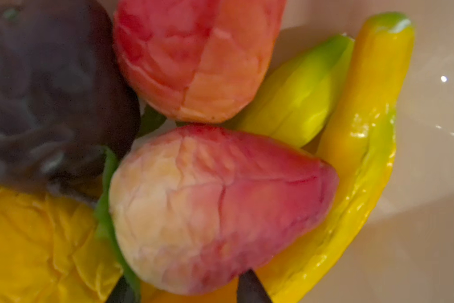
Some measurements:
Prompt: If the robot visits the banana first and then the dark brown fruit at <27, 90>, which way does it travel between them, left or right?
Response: left

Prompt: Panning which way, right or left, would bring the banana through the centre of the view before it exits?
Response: right

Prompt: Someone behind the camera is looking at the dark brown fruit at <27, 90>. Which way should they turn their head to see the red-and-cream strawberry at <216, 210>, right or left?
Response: right

